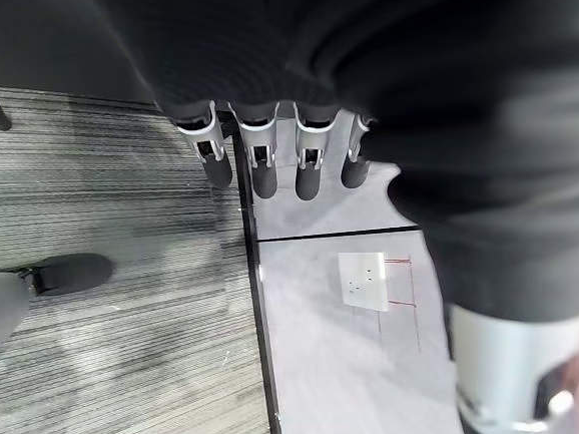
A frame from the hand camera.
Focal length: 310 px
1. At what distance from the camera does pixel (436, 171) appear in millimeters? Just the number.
68
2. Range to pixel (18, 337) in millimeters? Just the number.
505
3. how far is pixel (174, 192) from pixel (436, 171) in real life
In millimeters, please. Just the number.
651
